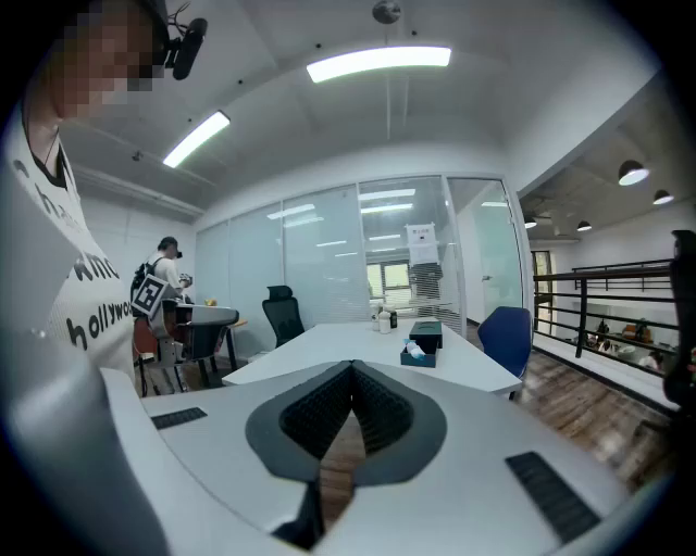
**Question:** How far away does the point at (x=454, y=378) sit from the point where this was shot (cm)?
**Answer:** 41.9 cm

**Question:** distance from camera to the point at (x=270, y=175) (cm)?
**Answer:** 219.0 cm

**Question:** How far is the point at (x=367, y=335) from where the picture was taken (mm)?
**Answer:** 1015 mm

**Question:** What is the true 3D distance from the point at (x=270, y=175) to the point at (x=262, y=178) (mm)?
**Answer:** 150 mm

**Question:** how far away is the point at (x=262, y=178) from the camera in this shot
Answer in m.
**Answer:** 2.216 m

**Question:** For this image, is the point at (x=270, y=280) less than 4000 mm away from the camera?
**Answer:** Yes

